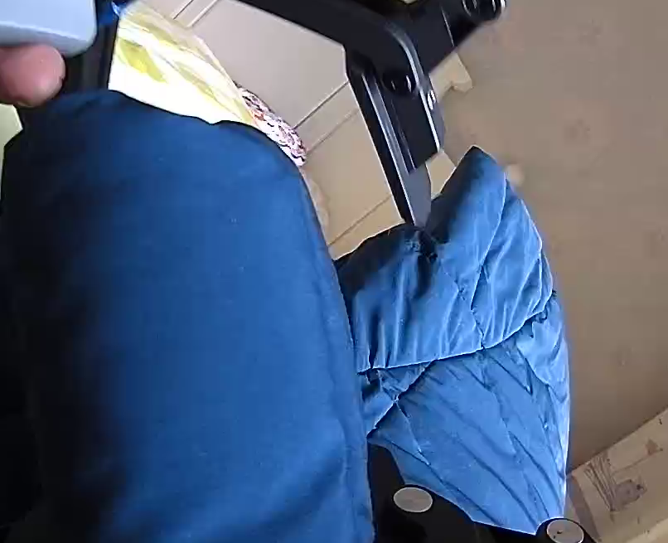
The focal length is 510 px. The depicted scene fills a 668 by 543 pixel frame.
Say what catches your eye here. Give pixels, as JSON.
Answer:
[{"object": "blue puffy coat", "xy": [200, 392]}]

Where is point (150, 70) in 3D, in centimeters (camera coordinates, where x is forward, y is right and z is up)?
(41.2, -15.9, 18.3)

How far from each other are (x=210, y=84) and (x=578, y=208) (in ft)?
3.405

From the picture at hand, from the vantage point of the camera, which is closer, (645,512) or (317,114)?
(645,512)

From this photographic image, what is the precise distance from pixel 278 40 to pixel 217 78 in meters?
0.919

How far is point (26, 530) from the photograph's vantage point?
6.2 centimetres

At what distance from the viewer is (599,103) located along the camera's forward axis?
1207mm

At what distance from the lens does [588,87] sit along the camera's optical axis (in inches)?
47.82

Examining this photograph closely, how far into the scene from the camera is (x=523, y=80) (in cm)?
126.6

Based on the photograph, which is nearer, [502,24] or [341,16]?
[341,16]

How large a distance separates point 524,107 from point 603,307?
55.9 cm

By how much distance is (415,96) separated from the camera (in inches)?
5.06

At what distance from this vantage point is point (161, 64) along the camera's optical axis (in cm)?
44.9

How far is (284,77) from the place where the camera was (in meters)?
1.404

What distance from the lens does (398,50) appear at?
11.7cm

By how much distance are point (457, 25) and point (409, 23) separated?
0.012m

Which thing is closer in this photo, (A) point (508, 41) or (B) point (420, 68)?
(B) point (420, 68)

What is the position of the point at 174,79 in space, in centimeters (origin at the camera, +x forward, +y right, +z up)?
(45.3, -14.9, 18.7)
